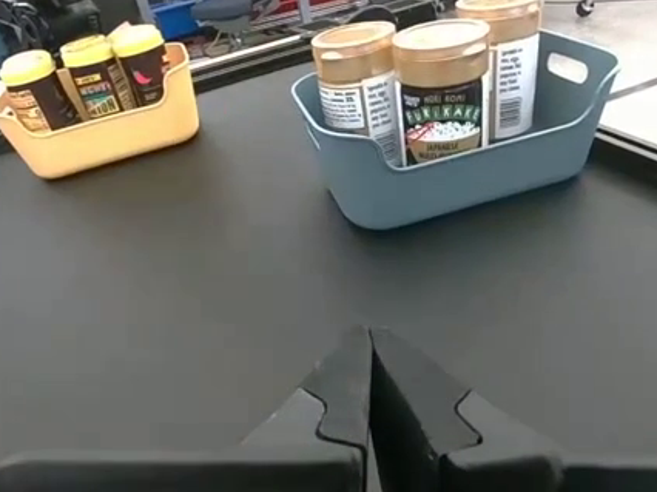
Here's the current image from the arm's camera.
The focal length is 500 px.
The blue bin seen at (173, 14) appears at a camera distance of 353.9cm.
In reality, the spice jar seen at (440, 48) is 5.5cm wide.
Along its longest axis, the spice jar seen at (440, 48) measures 8.7cm.
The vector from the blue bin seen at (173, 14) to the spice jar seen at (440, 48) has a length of 381.0cm.
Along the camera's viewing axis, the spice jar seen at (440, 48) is 28.4cm out.
